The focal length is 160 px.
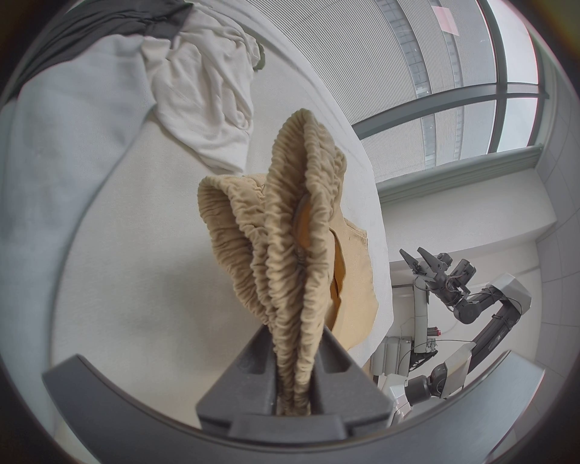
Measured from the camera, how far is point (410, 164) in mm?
1322

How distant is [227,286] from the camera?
0.406 feet

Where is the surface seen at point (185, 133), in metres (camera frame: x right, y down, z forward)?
(-0.091, -0.086, 0.107)

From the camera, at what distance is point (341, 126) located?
0.62 m

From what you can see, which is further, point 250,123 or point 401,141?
point 401,141

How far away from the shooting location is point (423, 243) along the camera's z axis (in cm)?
148.7

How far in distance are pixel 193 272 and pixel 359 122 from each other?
5.240 feet

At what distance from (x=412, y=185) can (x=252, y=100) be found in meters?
1.94

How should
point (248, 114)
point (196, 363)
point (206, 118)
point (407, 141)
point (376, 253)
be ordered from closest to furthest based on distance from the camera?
point (196, 363), point (206, 118), point (248, 114), point (376, 253), point (407, 141)

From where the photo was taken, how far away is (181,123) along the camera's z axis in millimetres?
102

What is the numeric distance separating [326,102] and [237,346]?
780 millimetres

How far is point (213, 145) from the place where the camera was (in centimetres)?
12.6

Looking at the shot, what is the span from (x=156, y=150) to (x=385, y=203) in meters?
2.17

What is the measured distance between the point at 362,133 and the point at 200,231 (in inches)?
58.62

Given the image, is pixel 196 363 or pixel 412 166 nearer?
pixel 196 363

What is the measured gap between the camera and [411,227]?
1.60 meters

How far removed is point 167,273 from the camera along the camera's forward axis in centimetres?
9.0

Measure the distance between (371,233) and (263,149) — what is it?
538 mm

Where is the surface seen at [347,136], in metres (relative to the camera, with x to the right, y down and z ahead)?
(0.286, -0.477, 0.674)

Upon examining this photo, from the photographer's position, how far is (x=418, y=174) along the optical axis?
4.331 ft

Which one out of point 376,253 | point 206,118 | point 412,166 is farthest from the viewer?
point 412,166

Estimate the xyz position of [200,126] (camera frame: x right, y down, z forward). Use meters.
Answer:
(-0.083, -0.099, 0.117)

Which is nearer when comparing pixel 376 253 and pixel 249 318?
pixel 249 318
